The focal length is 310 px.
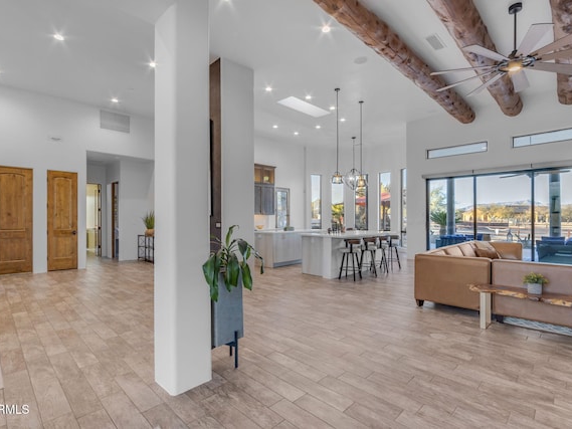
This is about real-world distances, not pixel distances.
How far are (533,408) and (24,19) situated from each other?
7.21 meters

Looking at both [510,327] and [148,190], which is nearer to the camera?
[510,327]

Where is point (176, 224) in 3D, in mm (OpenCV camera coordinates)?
(-833, 76, 2325)

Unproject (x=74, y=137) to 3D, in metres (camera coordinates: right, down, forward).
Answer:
(-5.25, -1.92, 7.56)

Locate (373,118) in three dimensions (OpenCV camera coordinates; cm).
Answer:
(248, -274, 885)

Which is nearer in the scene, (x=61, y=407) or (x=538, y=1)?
(x=61, y=407)

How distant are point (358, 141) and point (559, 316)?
28.9 feet

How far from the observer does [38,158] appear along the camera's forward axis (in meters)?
7.05

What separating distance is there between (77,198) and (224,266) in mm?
6949

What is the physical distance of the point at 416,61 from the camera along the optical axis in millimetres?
5130

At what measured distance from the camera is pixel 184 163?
2.38m

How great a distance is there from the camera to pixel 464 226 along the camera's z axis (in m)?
8.65

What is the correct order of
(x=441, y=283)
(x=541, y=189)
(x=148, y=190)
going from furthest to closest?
1. (x=148, y=190)
2. (x=541, y=189)
3. (x=441, y=283)

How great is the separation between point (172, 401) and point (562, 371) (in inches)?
130

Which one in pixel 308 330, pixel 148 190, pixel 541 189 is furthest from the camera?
pixel 148 190

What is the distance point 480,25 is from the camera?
4.18m

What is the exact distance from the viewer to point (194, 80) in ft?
8.02

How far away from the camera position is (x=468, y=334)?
3.64 metres

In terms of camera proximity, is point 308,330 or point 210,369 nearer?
point 210,369

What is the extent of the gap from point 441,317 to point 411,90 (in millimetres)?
4987

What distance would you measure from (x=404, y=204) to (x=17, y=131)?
37.7 ft

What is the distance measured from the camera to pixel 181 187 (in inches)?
92.7

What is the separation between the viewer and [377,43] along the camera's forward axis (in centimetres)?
437
